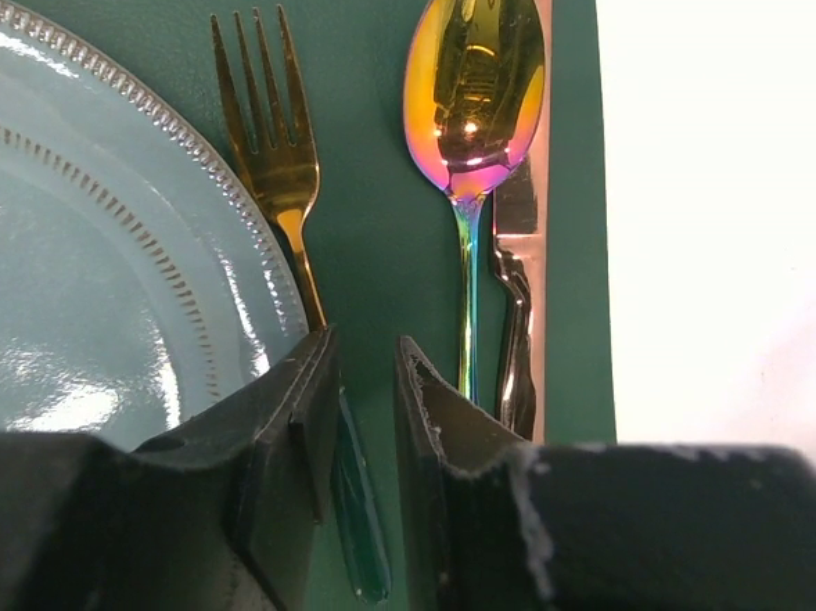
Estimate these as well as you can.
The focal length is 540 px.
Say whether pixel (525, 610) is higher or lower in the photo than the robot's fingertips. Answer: In the photo, pixel (525, 610) appears lower than the robot's fingertips.
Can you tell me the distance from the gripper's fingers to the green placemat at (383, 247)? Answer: I'd put it at 0.037 m.
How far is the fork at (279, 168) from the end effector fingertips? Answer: 0.055 m, roughly.
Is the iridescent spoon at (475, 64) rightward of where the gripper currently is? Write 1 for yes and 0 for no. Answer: 1
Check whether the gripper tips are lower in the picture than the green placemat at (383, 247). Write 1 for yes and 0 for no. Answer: 1.
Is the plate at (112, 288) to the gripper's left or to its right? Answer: Left, no doubt.
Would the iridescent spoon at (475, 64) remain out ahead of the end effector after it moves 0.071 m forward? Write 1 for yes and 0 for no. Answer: 0
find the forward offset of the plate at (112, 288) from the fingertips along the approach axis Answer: The plate at (112, 288) is 0.009 m ahead.
